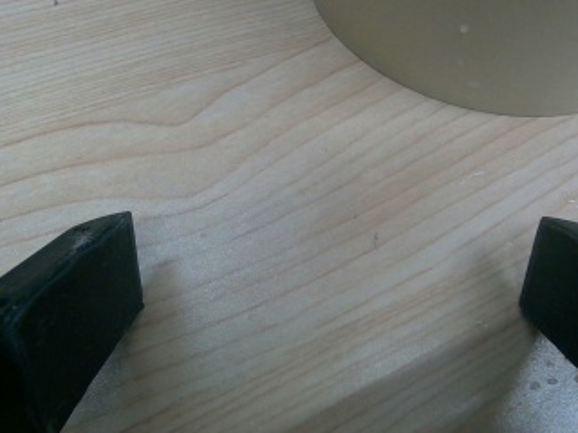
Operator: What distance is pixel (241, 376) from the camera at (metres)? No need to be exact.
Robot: 0.09 m.
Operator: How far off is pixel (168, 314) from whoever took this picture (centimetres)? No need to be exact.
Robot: 10 cm.
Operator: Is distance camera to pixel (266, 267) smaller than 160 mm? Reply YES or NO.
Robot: YES.
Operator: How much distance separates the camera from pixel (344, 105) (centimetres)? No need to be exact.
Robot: 13 cm.
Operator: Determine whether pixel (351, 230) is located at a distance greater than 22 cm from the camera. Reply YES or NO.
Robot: NO.
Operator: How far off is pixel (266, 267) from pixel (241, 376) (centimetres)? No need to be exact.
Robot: 3 cm.
